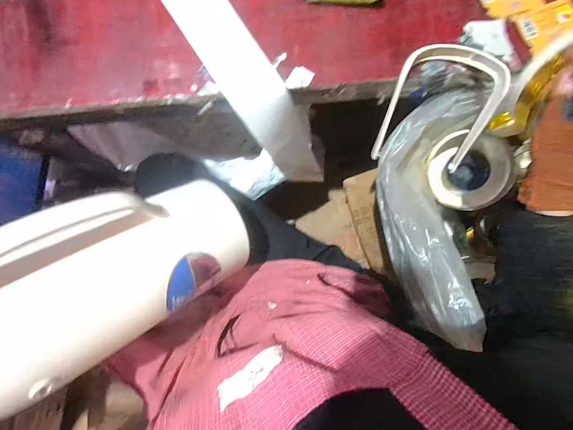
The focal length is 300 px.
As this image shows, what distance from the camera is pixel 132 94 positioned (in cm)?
38.4

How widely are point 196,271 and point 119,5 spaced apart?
35.8 centimetres

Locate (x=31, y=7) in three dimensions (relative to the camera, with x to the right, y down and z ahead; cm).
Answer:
(-31.9, -26.1, 38.5)

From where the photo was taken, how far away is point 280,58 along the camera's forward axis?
0.396m

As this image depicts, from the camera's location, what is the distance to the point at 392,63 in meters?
0.404

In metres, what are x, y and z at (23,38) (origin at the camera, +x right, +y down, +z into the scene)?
(-0.325, -0.220, 0.382)

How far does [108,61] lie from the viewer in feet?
1.262

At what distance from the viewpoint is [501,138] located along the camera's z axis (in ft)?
1.582

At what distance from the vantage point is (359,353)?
0.228 meters

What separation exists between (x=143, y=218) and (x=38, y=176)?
791 mm

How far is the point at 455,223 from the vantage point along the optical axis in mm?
585

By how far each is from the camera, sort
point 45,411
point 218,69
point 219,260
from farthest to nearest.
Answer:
1. point 45,411
2. point 218,69
3. point 219,260

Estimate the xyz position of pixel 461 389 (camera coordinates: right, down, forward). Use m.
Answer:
(0.106, 0.105, 0.178)

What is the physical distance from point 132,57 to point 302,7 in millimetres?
235

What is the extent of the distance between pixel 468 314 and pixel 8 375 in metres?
0.467

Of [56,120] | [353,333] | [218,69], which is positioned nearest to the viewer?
[353,333]

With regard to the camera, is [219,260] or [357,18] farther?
[357,18]

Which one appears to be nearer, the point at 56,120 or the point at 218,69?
the point at 218,69

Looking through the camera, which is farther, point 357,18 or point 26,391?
point 357,18

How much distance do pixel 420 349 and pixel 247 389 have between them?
0.457 feet

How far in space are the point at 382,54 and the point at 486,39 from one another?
0.165 meters

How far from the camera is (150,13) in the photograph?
393mm

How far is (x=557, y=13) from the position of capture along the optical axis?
41.9cm
